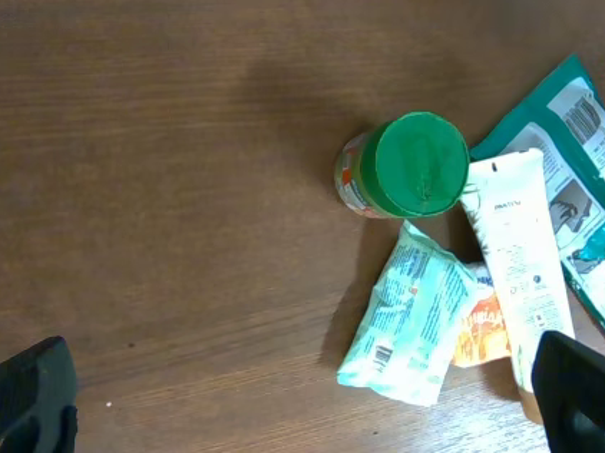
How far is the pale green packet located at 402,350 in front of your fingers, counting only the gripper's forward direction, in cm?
About 18.5cm, forward only.
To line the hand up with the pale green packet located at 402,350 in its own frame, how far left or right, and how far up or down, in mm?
The gripper should go 70mm right and 179mm down.
